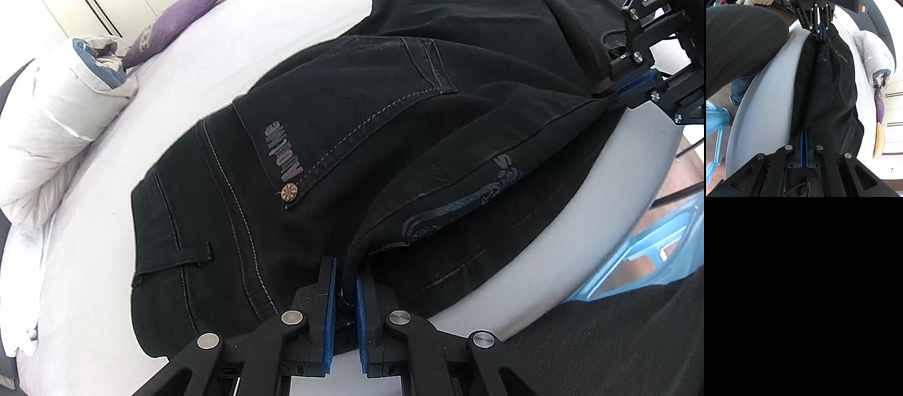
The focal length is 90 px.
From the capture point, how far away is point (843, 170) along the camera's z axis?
0.052m

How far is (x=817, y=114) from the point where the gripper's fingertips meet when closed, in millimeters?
32

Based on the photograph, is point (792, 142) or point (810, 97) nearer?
point (792, 142)

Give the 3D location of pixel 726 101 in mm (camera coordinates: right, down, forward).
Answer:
(-593, 12, 519)

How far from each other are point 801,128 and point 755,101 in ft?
0.240

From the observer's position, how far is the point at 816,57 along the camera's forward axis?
0.173m

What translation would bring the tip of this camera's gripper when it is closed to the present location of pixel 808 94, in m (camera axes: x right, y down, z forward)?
(0.007, -0.050, 0.017)

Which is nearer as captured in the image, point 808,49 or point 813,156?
point 813,156

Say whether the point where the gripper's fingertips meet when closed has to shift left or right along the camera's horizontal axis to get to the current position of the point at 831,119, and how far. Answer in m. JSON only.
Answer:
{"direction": "right", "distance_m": 0.049}

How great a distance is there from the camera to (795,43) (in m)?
0.175

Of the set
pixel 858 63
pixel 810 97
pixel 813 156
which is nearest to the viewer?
pixel 813 156

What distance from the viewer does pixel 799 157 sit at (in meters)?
0.068

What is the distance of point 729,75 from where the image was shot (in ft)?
0.339

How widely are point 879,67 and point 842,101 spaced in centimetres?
65.4

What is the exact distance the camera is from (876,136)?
0.756 m

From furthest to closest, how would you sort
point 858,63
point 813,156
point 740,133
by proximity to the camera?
1. point 858,63
2. point 740,133
3. point 813,156

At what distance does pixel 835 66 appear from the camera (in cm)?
18.2

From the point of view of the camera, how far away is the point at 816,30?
146 mm

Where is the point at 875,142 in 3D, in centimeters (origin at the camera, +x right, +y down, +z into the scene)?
(81.4, 48.7, 73.0)

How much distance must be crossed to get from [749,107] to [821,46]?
0.184 meters

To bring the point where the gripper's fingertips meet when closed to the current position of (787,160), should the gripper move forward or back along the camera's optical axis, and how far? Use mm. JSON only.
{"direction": "back", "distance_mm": 63}

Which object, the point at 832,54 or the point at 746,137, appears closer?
the point at 746,137

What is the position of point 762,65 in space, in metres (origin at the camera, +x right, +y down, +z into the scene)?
(-0.077, -0.062, 0.152)

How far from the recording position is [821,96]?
5.70 inches

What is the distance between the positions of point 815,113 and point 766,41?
14.4 cm

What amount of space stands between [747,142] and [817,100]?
0.382 ft

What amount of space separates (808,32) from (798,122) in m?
0.227
